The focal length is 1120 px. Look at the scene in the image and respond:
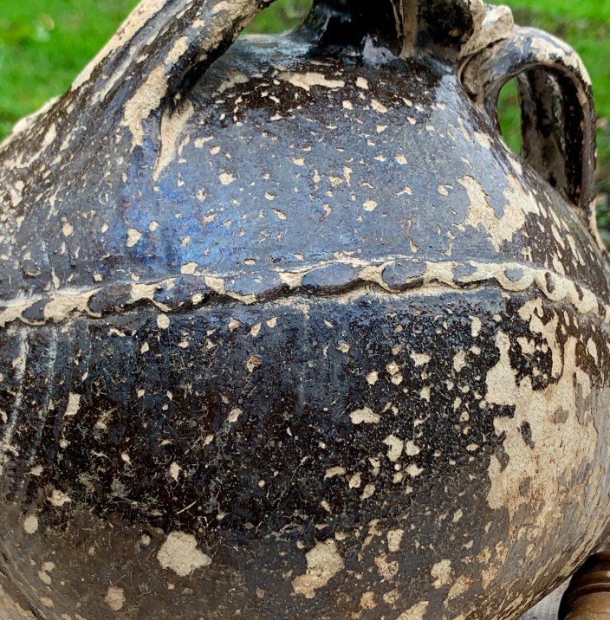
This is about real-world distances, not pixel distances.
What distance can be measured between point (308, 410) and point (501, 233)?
1.13ft

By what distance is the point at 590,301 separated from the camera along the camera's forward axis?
57.3 inches

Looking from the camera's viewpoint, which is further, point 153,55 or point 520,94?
point 520,94

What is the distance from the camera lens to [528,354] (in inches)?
52.7

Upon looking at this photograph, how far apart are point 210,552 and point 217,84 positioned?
57cm

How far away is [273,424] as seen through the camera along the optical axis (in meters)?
1.23

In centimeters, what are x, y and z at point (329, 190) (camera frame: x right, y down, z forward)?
(3, -14, 131)

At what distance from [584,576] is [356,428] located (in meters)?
0.72

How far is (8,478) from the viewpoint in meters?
1.29

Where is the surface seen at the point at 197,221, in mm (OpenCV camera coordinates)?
(-123, -101, 1275)

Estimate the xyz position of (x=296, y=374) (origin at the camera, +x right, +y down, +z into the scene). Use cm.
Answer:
(-1, 7, 123)

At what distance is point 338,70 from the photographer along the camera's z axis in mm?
1447

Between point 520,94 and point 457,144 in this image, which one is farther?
point 520,94

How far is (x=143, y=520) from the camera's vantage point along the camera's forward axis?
125cm

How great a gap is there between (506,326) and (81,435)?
20.1 inches

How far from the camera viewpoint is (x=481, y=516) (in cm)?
132

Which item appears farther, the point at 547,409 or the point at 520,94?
the point at 520,94

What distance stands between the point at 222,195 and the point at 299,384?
9.4 inches

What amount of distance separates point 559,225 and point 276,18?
285 centimetres

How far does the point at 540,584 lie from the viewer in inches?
59.1

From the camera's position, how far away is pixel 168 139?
133 cm
